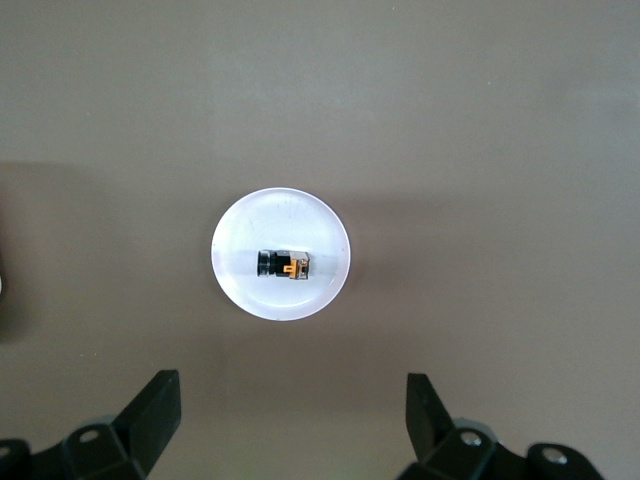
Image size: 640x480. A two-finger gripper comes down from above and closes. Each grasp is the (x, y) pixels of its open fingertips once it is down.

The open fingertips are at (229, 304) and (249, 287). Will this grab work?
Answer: Yes

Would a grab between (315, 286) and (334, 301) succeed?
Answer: Yes

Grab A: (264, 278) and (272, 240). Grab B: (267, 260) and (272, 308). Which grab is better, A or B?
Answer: A

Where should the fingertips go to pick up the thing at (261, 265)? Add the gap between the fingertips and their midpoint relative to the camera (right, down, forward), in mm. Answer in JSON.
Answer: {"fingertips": [[282, 278], [286, 243]], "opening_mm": 50, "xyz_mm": [-51, 26, 527]}

